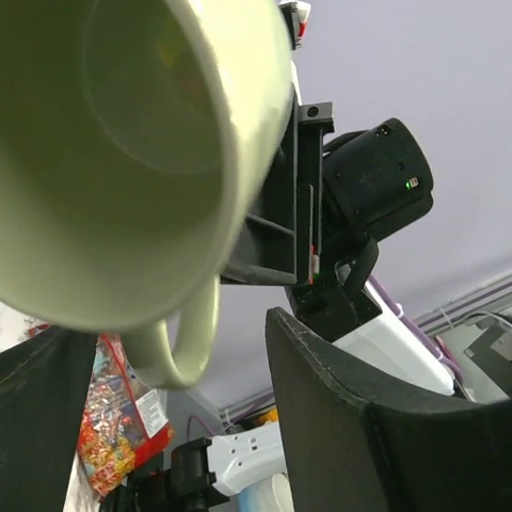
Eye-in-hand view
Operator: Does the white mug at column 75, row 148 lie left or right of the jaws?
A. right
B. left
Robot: B.
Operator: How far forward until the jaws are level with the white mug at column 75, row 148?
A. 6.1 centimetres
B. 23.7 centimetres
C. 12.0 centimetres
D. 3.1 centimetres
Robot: D.
